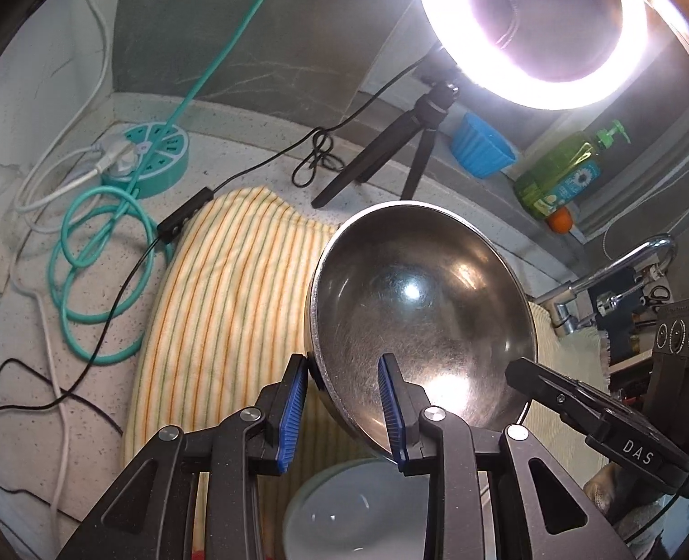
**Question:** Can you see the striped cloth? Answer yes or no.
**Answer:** Yes.

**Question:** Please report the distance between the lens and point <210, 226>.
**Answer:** 0.222 metres.

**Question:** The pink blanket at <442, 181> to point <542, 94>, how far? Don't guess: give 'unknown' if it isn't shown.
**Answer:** unknown

